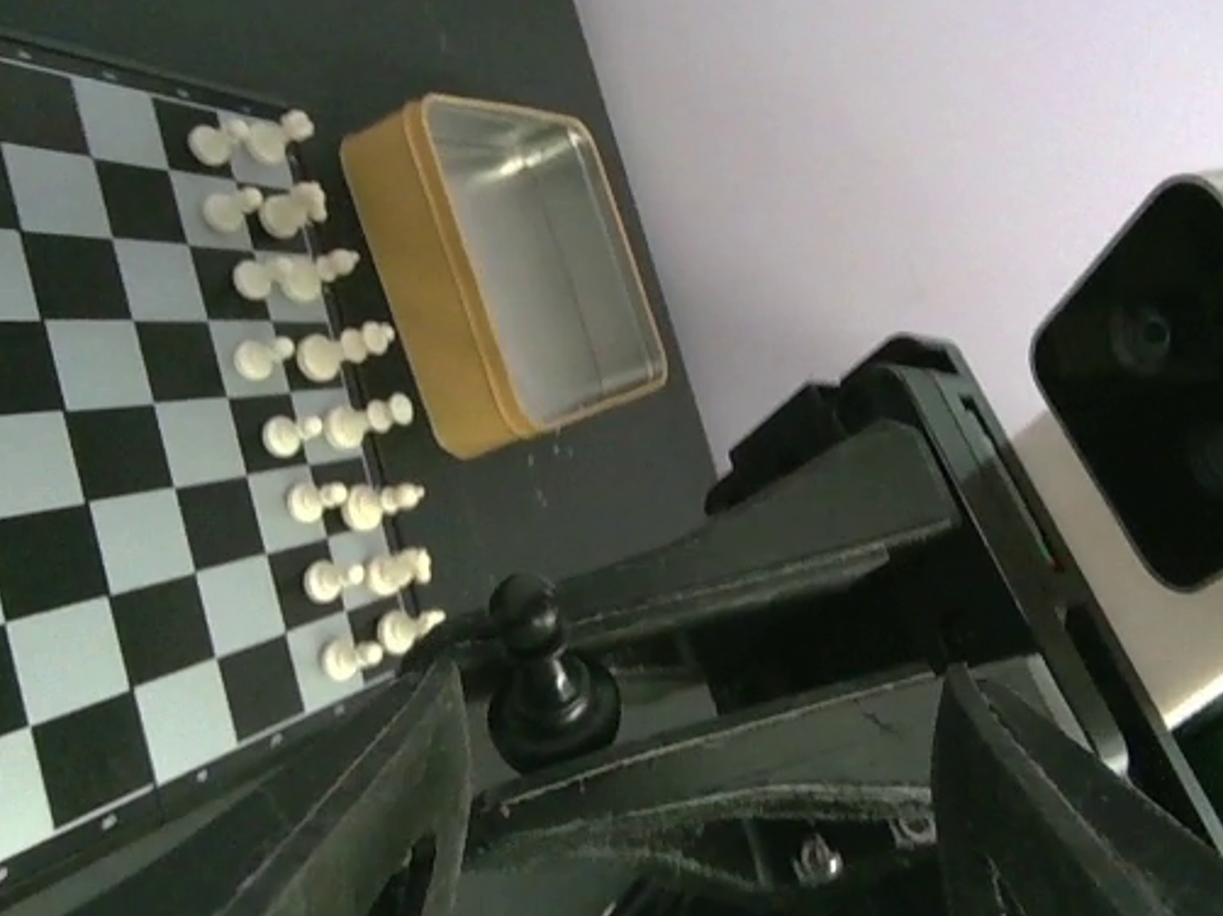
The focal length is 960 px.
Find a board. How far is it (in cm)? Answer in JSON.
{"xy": [123, 634], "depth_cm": 31.2}
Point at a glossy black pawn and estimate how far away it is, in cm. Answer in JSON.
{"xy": [556, 707], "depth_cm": 10.9}
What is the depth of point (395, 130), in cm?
47.8
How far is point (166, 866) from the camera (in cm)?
6.3
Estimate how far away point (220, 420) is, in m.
0.367
